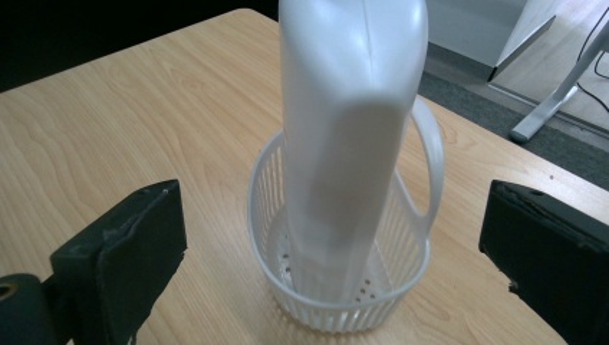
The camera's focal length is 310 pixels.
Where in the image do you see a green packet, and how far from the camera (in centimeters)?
There isn't a green packet in this view.

